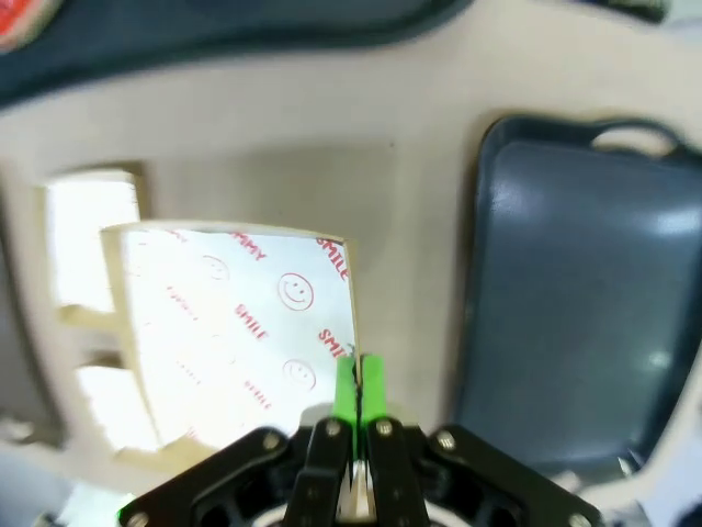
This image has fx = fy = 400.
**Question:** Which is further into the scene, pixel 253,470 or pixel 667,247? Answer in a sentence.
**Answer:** Between pixel 667,247 and pixel 253,470, the one that lies farther from the camera is pixel 667,247.

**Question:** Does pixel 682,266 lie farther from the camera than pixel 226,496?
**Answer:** Yes

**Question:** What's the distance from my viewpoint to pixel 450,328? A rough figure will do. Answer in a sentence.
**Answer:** The scene depth at pixel 450,328 is 34 centimeters.

